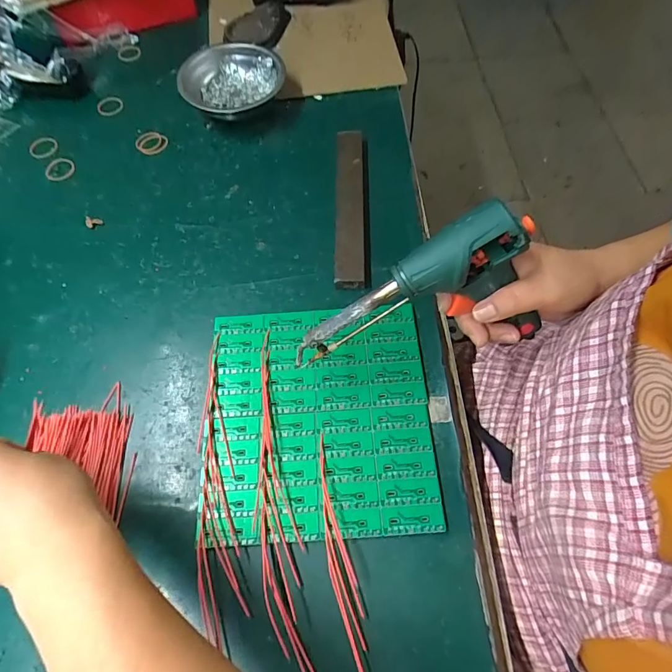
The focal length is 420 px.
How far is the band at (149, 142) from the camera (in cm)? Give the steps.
Endpoints: (135, 143), (168, 143)
Real span ≈ 4.1 cm
Apparent span = 168 - 135 = 33 px
Depth = focal length × real span / apparent span = 420 × 4.1 / 33 = 52.2 cm
